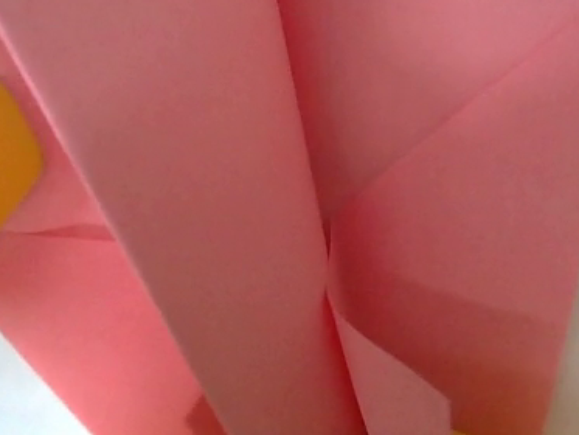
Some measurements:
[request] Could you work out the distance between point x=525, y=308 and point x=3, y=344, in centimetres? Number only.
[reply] 9.7
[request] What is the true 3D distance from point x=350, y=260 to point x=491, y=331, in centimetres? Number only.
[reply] 2.2
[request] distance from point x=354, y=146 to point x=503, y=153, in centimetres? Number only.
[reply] 2.0
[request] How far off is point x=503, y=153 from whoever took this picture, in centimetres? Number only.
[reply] 8.1
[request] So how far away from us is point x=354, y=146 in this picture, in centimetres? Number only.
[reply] 8.7
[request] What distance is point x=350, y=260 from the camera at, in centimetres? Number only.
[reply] 9.0
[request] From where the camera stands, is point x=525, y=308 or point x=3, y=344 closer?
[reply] point x=525, y=308
